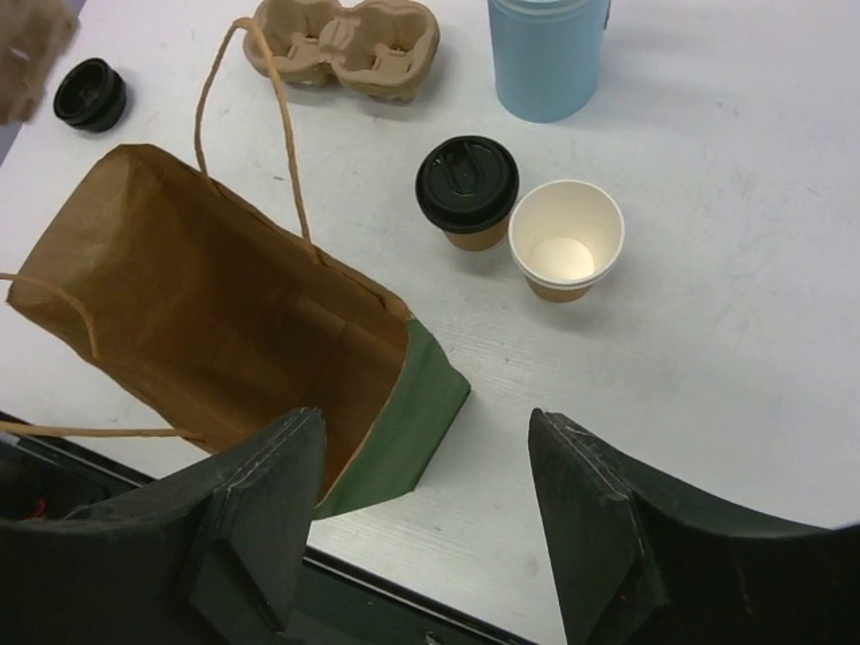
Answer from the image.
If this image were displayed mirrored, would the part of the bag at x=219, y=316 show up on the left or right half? right
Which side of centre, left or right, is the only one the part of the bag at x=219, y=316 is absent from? right
